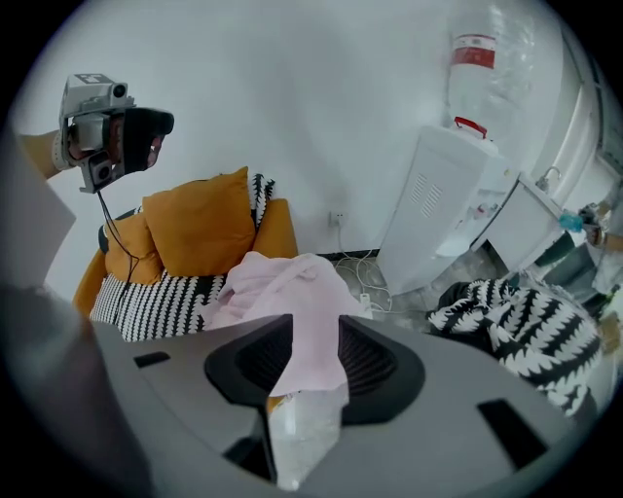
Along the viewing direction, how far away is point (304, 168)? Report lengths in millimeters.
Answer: 512 millimeters
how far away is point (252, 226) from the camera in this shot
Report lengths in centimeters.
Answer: 48.9 centimeters
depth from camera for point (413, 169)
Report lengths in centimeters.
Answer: 49.1 centimeters
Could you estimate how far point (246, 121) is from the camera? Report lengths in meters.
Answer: 0.358 meters
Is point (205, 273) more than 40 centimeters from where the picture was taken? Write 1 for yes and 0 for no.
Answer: 1
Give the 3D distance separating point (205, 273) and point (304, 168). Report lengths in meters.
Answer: 0.560 meters
